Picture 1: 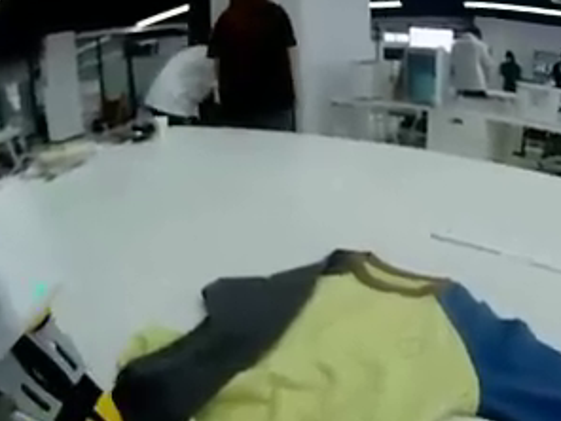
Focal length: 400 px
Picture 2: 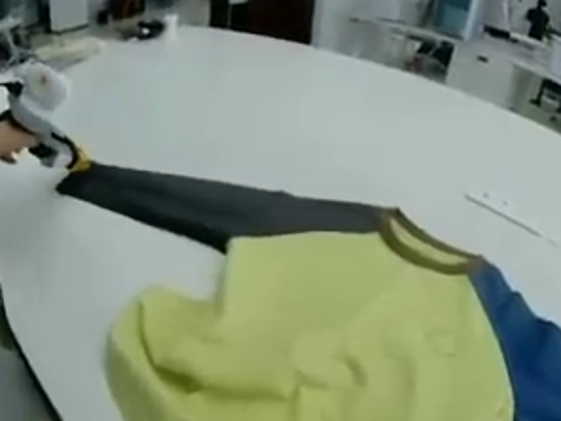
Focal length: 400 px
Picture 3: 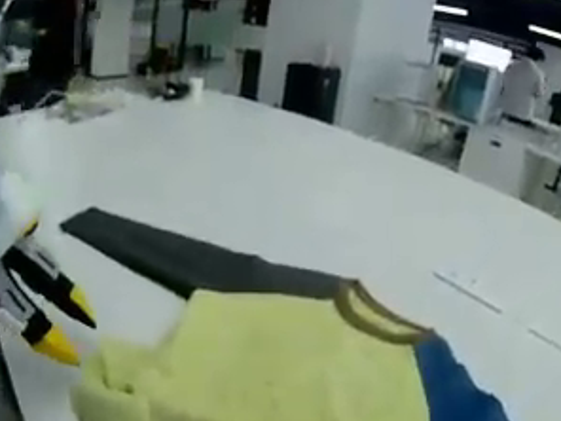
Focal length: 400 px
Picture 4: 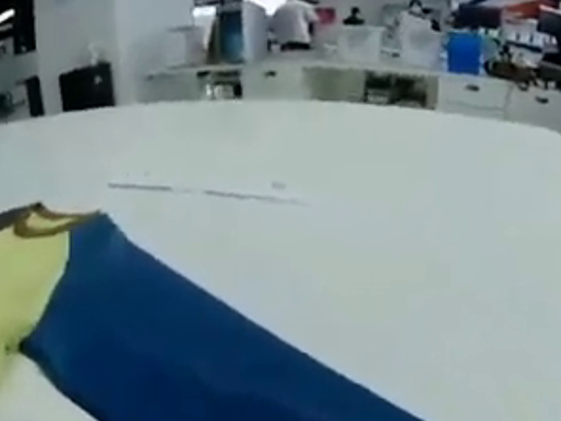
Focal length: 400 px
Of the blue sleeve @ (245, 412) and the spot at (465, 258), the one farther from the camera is the spot at (465, 258).
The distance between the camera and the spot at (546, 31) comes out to 136.7 inches.
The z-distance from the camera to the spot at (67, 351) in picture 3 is 12.6 inches.
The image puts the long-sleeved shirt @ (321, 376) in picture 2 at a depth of 12.0 inches.
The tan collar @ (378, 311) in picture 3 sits 19.0 inches from the camera.
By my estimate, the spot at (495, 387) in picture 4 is 7.4 inches from the camera.
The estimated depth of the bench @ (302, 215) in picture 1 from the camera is 29.4 inches.
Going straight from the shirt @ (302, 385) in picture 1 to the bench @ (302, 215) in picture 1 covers 17.1 inches.
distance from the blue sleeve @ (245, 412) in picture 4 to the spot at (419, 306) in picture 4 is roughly 5.6 inches
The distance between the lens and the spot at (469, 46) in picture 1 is 152.8 inches.
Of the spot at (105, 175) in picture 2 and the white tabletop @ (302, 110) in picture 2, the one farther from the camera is the white tabletop @ (302, 110) in picture 2.
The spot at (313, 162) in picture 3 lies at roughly 40.3 inches from the camera.
